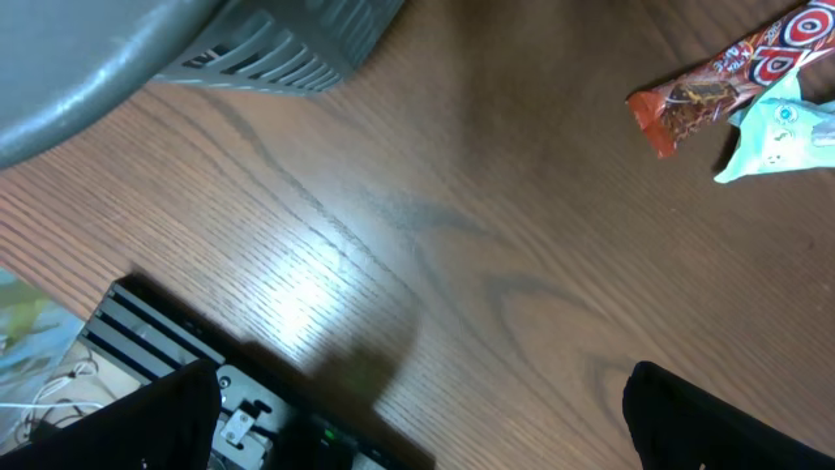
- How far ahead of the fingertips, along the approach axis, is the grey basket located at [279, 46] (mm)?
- 85mm
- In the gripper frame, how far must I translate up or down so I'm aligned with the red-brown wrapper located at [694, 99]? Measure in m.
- 0.027m up
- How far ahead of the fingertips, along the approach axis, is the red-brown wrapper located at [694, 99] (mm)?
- 246mm
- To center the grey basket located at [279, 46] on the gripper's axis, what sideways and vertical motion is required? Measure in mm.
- 47mm to the left, 67mm up
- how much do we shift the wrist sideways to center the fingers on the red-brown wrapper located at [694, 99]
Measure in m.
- 0.198m to the right
